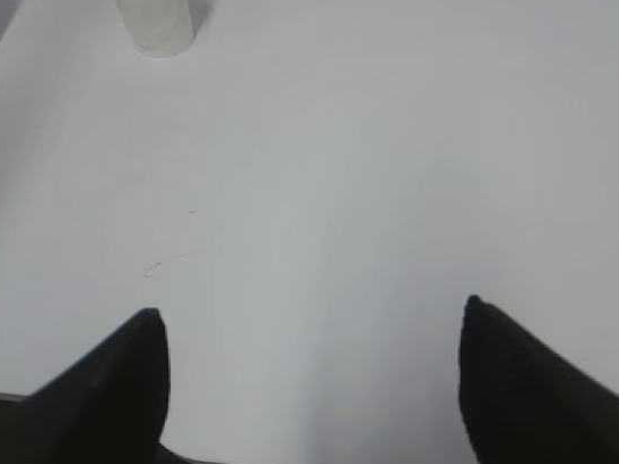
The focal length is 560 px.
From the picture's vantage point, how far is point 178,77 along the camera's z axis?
0.486 metres

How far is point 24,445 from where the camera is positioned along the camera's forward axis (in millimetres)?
73

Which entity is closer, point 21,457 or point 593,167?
point 21,457

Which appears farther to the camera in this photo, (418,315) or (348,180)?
(348,180)

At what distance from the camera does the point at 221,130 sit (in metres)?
0.449

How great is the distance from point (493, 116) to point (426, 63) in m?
0.080

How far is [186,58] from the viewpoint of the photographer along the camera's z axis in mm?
500

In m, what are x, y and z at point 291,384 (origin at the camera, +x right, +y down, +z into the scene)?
(-0.010, 0.091, 0.333)

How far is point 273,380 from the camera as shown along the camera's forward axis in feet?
1.097

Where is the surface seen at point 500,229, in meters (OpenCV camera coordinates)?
(0.131, -0.002, 0.383)

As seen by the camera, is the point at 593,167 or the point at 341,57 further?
the point at 341,57

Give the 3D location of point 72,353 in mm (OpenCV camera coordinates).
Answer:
(-147, 75, 352)

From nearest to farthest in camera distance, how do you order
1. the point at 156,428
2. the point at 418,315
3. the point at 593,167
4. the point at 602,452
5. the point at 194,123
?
the point at 602,452, the point at 156,428, the point at 418,315, the point at 593,167, the point at 194,123

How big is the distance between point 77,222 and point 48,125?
108 mm

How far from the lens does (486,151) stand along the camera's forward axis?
0.422 m

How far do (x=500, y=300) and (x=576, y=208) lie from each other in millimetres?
95

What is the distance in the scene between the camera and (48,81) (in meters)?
0.493

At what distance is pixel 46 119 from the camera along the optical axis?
0.467 meters

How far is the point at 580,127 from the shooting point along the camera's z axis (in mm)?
429

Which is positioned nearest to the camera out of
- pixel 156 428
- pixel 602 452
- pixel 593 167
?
pixel 602 452

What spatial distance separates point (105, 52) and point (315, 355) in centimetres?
34.7

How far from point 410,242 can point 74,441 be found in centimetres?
32.0
